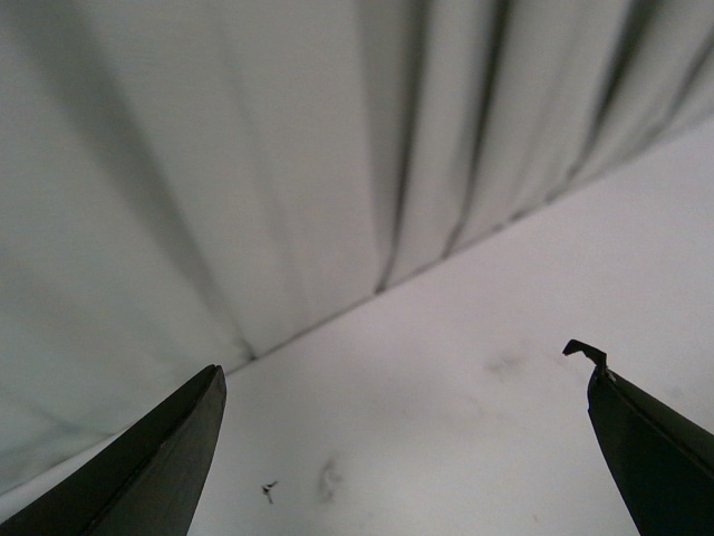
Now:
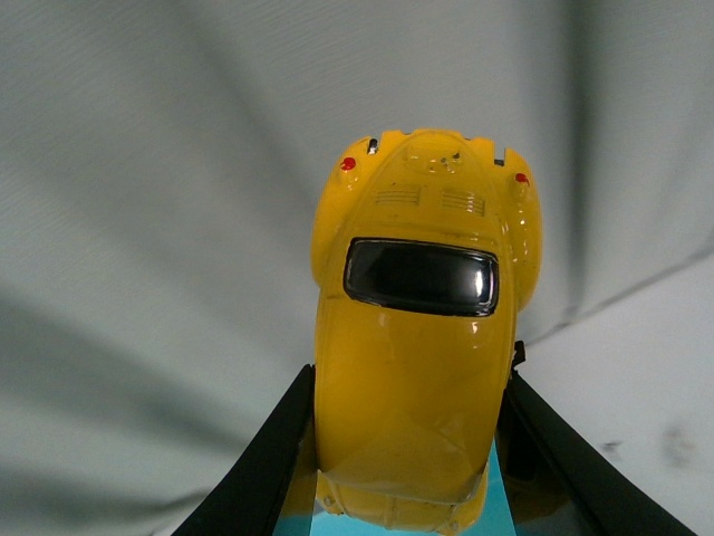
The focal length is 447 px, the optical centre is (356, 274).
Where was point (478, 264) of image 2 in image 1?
out of view
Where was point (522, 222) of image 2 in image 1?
moved
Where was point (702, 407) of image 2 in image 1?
[355, 435]
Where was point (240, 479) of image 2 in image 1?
on the gripper
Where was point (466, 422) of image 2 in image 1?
moved
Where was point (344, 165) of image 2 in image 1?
out of view
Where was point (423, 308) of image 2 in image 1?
moved
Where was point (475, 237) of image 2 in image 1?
out of view
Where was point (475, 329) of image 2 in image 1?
out of view
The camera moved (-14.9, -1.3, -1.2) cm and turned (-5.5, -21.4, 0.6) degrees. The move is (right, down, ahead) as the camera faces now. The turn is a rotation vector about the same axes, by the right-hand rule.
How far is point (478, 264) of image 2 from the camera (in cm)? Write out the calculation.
In image 1: out of view, so can't triangulate
Estimated depth ≈ 7.6 cm
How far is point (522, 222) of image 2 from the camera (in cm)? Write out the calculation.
In image 1: it moved, so can't triangulate
Estimated depth ≈ 8.4 cm
